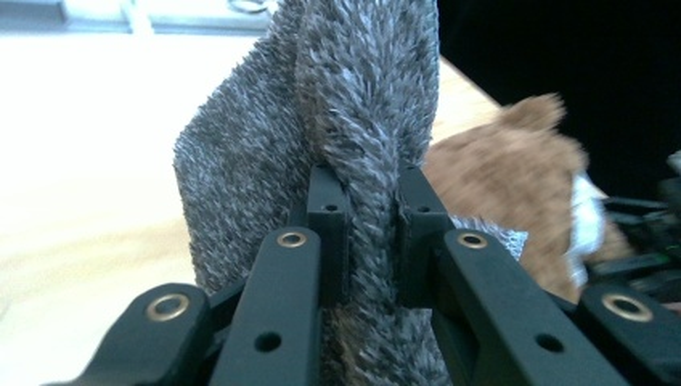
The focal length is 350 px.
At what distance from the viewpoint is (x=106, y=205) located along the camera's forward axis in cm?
24.8

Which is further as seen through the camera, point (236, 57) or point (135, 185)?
point (236, 57)

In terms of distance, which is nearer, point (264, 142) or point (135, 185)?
point (264, 142)

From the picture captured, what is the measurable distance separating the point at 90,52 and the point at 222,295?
0.394m

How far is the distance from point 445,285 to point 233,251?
8.1cm

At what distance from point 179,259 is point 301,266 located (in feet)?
0.661

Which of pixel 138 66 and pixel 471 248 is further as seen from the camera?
pixel 138 66

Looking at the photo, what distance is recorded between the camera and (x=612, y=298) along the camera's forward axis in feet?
0.200

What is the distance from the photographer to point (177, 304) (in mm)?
61

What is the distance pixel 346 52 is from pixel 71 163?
262mm

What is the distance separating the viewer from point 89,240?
22.8cm

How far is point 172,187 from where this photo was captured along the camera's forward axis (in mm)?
274

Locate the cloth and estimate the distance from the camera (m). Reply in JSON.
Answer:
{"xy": [354, 97], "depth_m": 0.097}

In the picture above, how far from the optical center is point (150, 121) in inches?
12.33

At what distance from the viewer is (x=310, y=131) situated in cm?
11.0

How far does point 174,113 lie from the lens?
0.329 metres

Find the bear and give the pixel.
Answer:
(514, 169)

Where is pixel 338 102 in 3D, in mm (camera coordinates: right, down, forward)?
(-1, -25, 97)

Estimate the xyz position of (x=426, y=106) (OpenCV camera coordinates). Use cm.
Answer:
(2.9, -2.9, 11.6)
